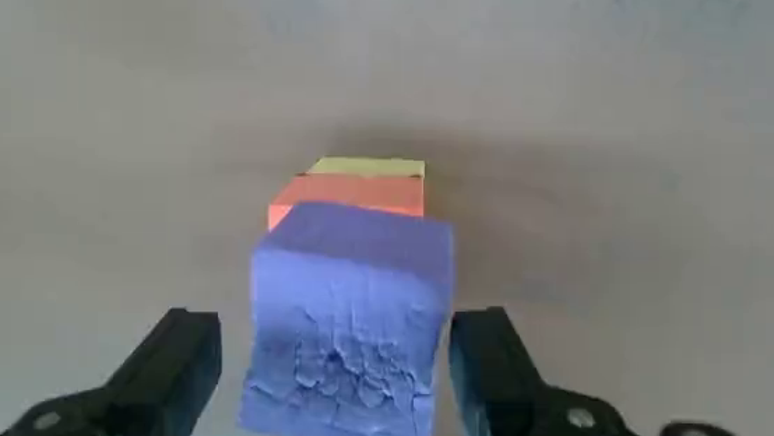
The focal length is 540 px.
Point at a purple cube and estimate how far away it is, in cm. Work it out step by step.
Pixel: (351, 282)
Edge pixels: (252, 315), (438, 341)
Size in pixels = sqrt((438 - 252)^2 + (341 - 315)^2) = 188 px
Actual size: about 5.2 cm
Depth = focal length * actual size / size in pixels = 540 * 5.2 / 188 = 14.9 cm
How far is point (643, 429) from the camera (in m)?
0.34
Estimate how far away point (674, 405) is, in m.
0.33
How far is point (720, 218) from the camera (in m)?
0.31
